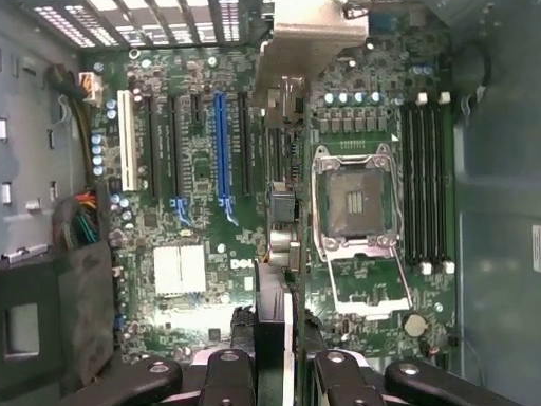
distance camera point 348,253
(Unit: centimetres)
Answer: 36.7 centimetres
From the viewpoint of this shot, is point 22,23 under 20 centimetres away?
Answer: Nope
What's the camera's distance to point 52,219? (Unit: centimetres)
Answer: 30.0 centimetres
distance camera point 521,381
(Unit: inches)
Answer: 11.6 inches
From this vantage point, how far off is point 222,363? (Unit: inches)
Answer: 4.1 inches
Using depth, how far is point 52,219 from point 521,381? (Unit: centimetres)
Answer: 35.3 centimetres
